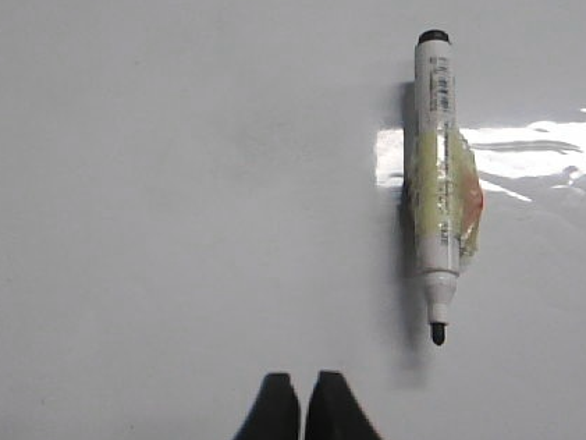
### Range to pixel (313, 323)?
Approx. 26.4 cm

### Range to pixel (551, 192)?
Approx. 28.0 cm

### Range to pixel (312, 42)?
Approx. 31.0 cm

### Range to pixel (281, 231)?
Approx. 27.8 cm

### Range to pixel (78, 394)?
Approx. 25.7 cm

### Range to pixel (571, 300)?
Approx. 26.4 cm

